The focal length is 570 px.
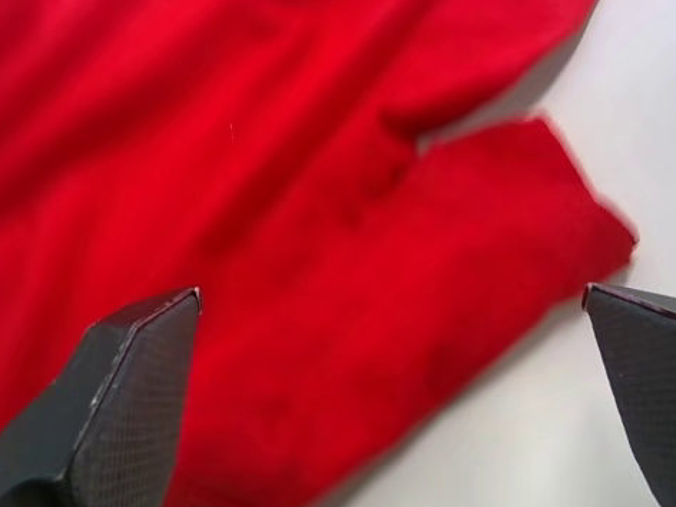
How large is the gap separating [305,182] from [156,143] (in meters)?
0.05

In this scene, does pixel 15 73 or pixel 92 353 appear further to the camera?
pixel 15 73

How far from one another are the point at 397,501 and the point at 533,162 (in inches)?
4.00

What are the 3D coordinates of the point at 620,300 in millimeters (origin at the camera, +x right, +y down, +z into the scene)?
(46, 7, 91)

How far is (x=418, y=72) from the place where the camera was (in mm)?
194

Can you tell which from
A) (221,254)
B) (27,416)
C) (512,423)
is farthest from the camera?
(221,254)

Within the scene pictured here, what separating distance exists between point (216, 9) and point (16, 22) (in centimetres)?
9.4

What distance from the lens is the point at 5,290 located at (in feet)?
0.59

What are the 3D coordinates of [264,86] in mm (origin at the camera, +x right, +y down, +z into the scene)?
(-26, -59, 199)

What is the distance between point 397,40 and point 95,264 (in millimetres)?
129

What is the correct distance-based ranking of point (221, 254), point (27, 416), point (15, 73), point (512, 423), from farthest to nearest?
point (15, 73) > point (221, 254) > point (512, 423) > point (27, 416)

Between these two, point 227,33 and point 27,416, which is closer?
point 27,416

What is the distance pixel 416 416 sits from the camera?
129 mm

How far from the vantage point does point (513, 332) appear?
0.14 meters

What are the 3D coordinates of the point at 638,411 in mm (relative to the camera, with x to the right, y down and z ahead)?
(46, 24, 86)

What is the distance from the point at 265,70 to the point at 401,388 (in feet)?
0.42

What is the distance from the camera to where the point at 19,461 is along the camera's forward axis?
0.06 metres

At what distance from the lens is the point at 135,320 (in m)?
0.07

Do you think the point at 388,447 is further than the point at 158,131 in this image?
No

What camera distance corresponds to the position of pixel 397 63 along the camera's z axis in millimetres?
199

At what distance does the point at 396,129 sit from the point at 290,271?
0.06 m

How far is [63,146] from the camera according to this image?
0.19 meters

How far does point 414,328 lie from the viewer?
0.451 feet
